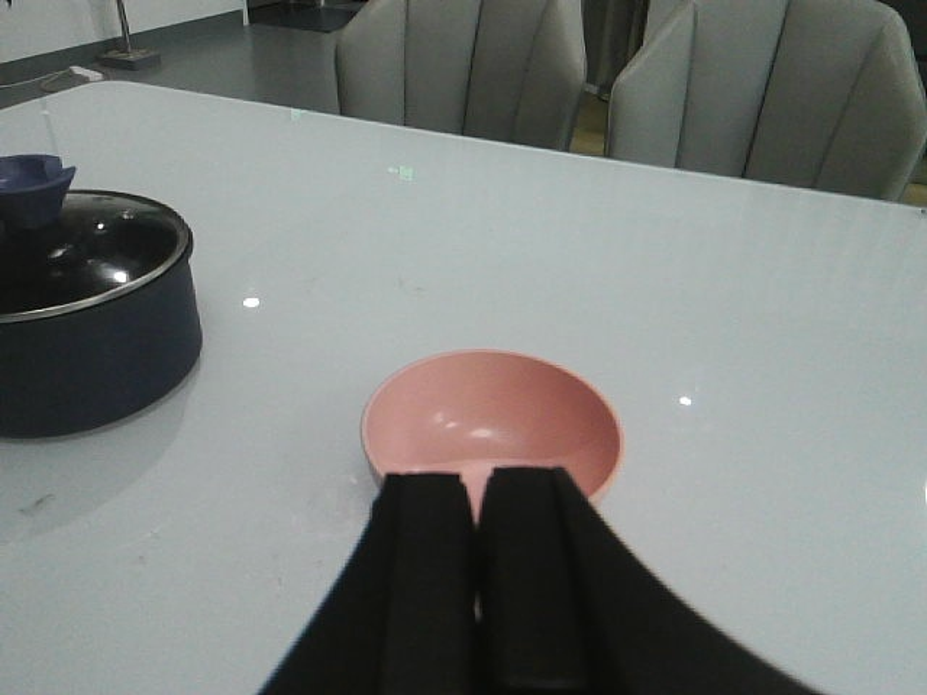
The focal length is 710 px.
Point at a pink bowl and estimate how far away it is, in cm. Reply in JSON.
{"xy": [468, 413], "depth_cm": 41.2}
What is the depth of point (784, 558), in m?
0.38
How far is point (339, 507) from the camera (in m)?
0.39
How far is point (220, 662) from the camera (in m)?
0.32
